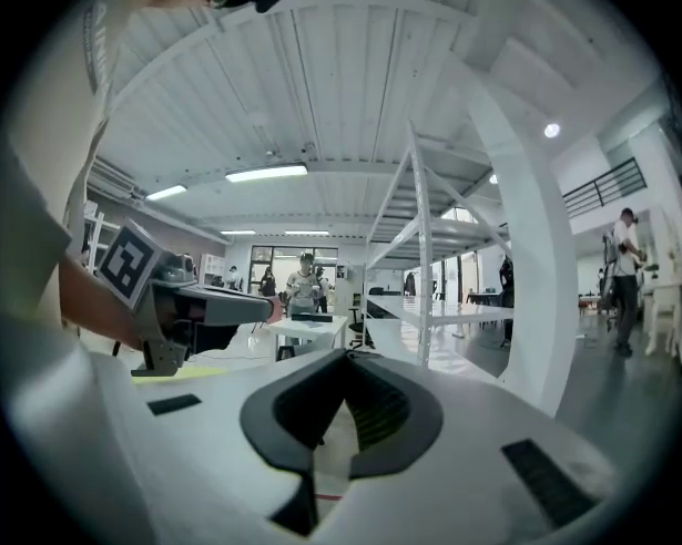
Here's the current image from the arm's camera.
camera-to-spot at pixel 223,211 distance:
12.3 ft
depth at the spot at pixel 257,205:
11.7 ft
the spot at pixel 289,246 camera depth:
15.9 ft
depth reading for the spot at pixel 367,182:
8.5 ft
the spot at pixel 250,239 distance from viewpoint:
15.7 ft
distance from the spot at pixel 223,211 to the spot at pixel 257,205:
3.8 ft
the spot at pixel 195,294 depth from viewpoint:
0.5 ft
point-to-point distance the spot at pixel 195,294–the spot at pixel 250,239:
17.9 ft
